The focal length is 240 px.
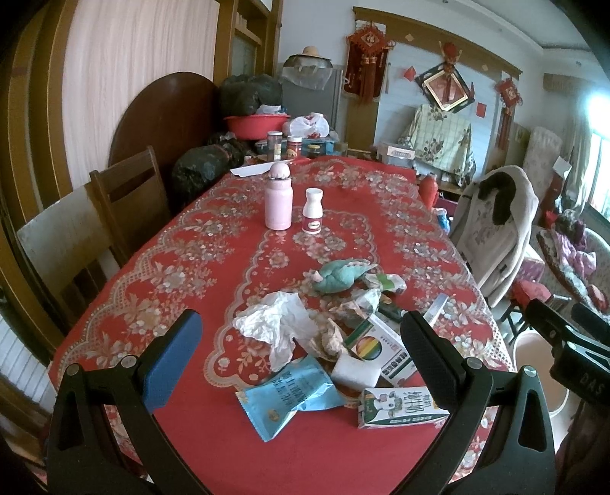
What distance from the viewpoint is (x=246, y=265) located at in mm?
468

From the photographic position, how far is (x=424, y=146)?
241.7cm

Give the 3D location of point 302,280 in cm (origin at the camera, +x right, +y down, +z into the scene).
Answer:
(0.3, 5.9, 44.2)

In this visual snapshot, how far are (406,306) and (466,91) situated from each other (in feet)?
10.734

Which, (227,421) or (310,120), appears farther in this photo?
(310,120)

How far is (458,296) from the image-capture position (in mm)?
417

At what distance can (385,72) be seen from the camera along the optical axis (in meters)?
2.064

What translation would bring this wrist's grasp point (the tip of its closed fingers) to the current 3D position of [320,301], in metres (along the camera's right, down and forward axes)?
(0.035, 0.056, 0.271)

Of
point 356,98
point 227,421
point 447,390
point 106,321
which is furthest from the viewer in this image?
point 356,98

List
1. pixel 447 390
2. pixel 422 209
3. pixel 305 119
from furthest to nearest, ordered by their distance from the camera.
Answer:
pixel 305 119 > pixel 422 209 > pixel 447 390

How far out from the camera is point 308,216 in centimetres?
55.9

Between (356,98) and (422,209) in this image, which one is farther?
(356,98)

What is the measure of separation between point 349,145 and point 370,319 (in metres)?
2.819

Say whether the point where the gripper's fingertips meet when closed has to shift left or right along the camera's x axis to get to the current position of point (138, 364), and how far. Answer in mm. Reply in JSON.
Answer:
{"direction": "left", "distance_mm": 59}

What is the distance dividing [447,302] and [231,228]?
53.3 cm

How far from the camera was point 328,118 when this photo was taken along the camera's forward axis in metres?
1.889

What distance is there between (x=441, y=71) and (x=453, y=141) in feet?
3.170

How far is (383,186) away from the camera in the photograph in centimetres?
89.0

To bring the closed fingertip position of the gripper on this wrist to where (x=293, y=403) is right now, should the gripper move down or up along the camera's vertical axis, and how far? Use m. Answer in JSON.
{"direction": "down", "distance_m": 0.142}

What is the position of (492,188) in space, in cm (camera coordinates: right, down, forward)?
(88.2, -28.0, 79.1)

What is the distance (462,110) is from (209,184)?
3120 mm

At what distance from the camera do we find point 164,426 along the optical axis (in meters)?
0.192

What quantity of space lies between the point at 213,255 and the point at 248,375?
28.9 cm

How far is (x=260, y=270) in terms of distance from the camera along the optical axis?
1.505 feet

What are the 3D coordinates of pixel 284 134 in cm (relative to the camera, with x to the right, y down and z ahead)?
(-10.6, -74.4, 139.1)

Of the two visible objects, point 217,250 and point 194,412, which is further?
point 217,250

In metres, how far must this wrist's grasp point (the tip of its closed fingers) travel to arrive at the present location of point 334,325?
0.184
